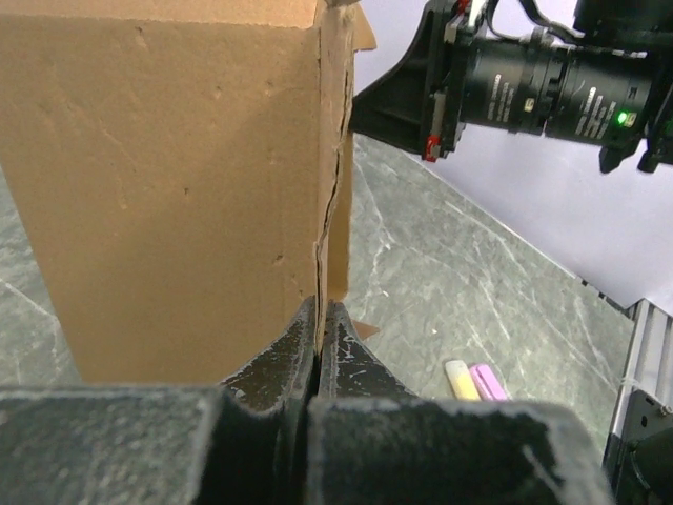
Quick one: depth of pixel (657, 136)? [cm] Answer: about 25.9 cm
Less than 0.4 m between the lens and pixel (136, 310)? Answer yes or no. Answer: yes
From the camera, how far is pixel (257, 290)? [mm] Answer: about 169 mm
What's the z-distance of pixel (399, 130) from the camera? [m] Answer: about 0.340 m
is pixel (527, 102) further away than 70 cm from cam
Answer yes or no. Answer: no
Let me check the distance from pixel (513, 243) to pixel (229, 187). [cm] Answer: about 58.3 cm
